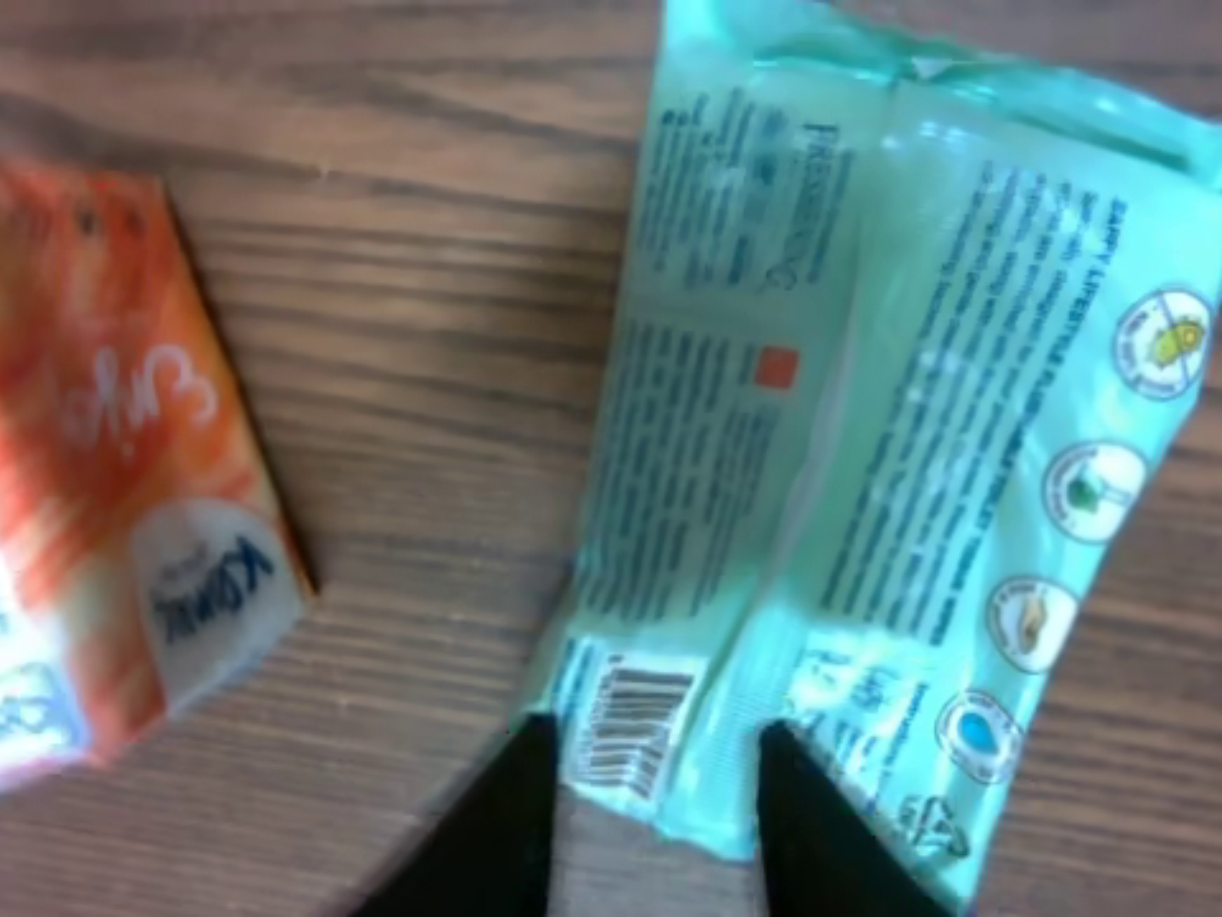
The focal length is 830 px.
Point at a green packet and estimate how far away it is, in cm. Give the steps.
Position in the image: (940, 225)
Edges: (606, 387), (1124, 520)
Size in the image = √((1124 - 606)² + (520 - 387)²) = 535 px
Physical size ≈ 6.6 cm
Distance from the camera = focal length · physical size / size in the image = 830 · 6.6 / 535 = 10.2 cm
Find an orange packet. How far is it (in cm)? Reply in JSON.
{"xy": [80, 569], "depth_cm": 9.8}
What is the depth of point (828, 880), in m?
0.059
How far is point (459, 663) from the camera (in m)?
0.144
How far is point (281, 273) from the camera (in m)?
0.132
